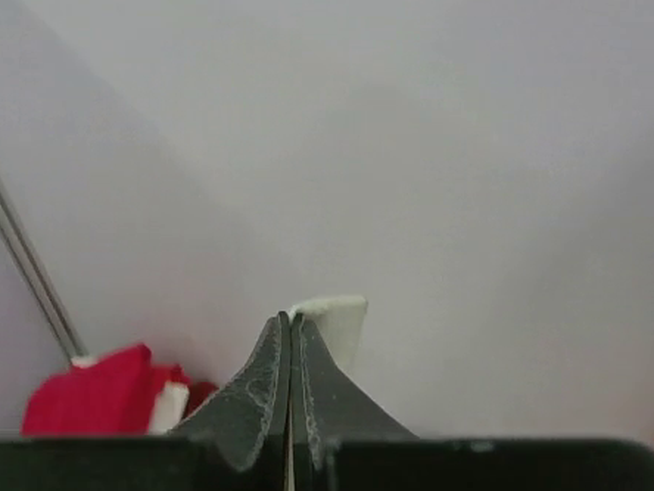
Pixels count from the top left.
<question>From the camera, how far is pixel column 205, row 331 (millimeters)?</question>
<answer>About 890mm</answer>
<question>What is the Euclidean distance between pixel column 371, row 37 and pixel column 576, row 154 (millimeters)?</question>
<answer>About 220mm</answer>
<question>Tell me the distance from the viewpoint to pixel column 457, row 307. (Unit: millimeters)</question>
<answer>About 682mm</answer>
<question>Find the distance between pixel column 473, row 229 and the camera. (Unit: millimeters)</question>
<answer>About 621mm</answer>
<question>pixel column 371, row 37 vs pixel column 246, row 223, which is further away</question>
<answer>Pixel column 246, row 223</answer>
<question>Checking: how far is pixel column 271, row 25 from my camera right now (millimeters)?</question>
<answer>About 588mm</answer>
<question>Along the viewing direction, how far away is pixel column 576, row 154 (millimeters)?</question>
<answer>About 540mm</answer>
